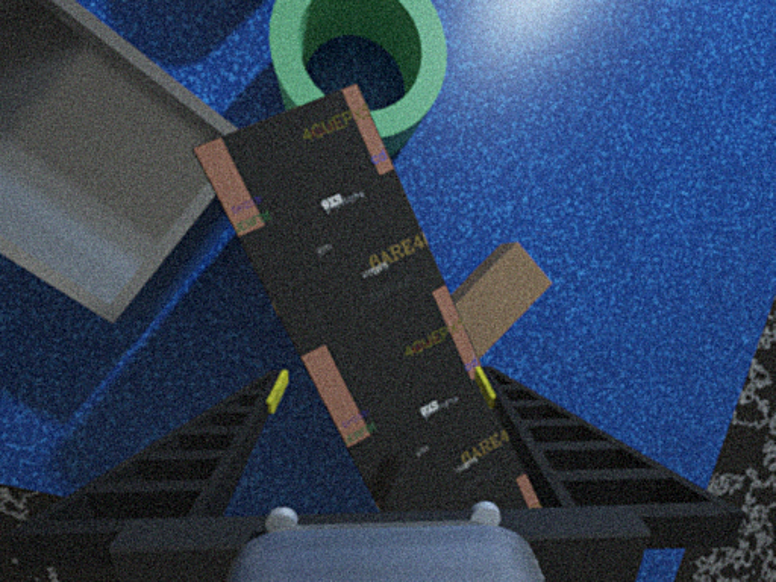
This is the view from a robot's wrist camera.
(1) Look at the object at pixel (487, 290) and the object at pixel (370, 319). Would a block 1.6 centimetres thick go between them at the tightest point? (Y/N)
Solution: N
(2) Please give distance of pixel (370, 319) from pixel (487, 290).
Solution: 13.8 centimetres
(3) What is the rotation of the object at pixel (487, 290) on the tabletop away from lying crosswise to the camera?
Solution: 44 deg
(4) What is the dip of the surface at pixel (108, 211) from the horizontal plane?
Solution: 0 deg
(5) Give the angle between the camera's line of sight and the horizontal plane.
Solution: 79 deg
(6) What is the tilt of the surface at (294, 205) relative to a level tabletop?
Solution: 0 deg
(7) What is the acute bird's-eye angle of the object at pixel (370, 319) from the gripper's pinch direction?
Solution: 66 deg
